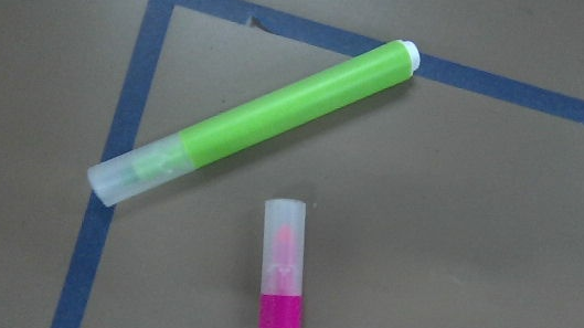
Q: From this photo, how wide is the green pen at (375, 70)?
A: 0.014m
